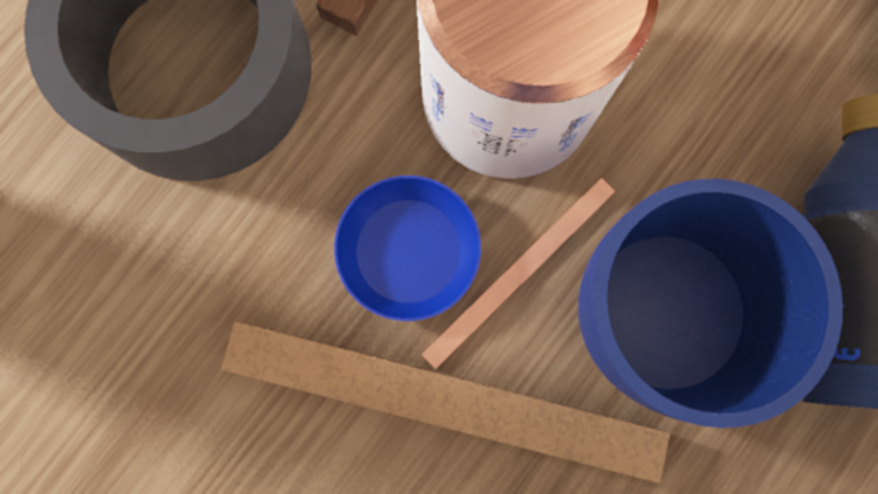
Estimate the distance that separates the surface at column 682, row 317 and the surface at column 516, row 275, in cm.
7.0
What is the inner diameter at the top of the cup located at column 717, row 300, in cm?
7.4
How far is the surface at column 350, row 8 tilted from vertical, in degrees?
89
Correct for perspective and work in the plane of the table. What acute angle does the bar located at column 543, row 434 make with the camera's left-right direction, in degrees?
14
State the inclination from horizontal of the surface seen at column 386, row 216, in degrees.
1
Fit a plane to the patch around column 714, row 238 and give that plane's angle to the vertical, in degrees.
11
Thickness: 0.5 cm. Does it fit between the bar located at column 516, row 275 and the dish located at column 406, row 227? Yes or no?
Yes
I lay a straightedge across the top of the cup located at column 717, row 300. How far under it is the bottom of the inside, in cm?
6.2
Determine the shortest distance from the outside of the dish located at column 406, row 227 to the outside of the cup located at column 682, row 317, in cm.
4.1
